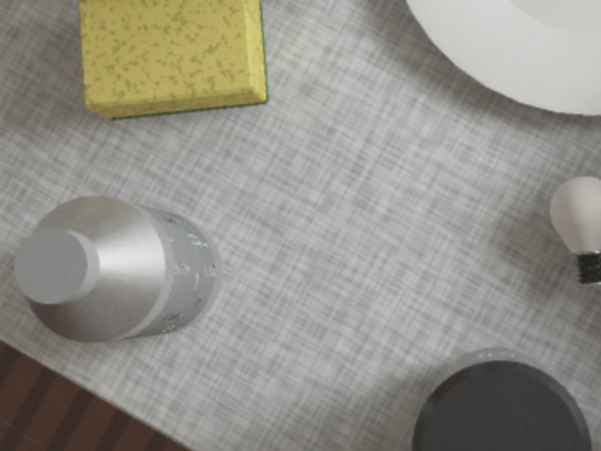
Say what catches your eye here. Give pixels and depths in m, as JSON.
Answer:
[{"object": "can", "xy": [501, 446], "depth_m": 0.390}, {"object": "bulb", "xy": [586, 223], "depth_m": 0.463}]

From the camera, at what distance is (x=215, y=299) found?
20.79 inches

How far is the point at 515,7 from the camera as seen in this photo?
1.661 feet

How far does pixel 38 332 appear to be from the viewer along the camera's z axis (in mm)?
546

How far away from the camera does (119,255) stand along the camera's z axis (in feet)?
1.380

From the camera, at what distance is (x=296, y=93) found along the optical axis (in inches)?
20.83
